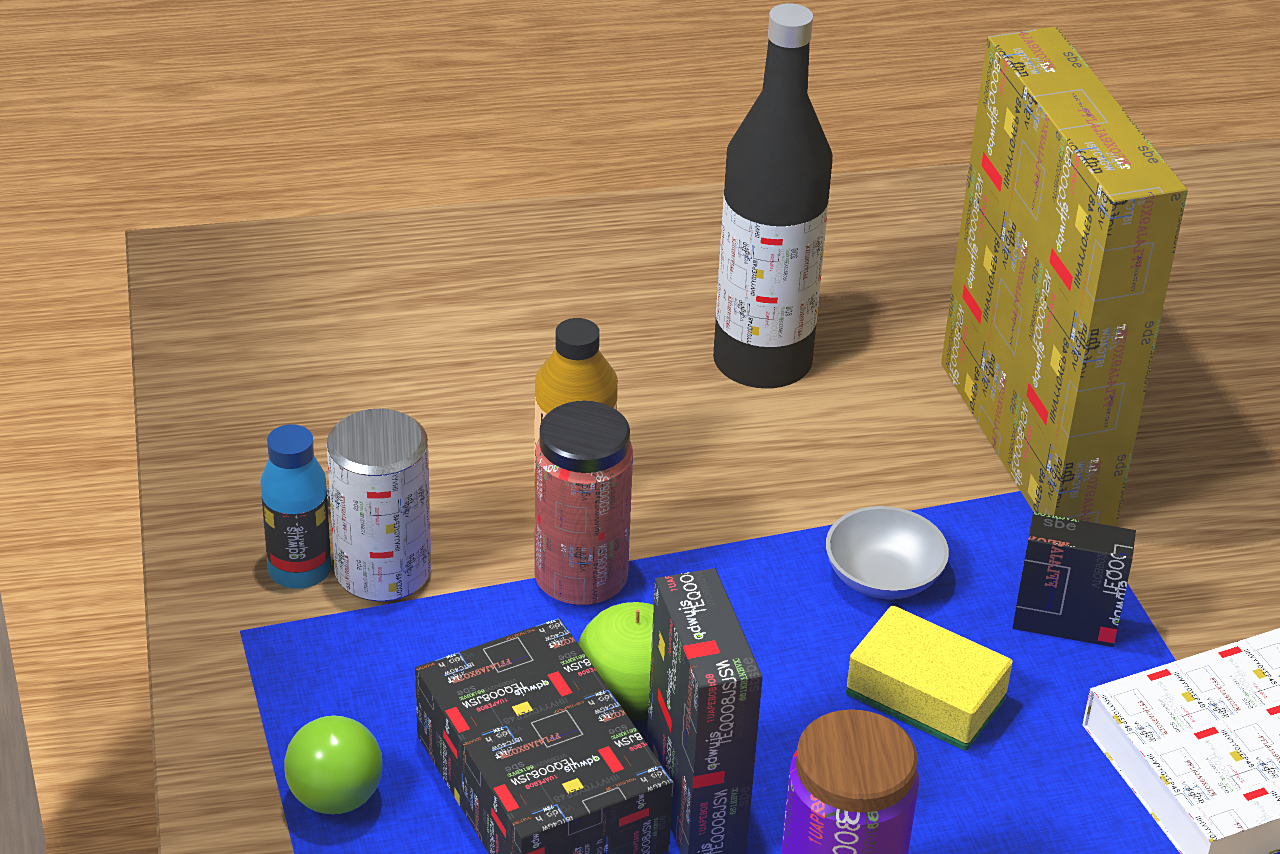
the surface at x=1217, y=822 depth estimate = 5 feet
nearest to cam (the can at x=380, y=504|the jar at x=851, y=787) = the jar
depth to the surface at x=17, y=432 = 10 feet
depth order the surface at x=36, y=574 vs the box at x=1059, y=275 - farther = the surface at x=36, y=574
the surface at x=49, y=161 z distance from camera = 11 feet
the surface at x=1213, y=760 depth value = 5 feet
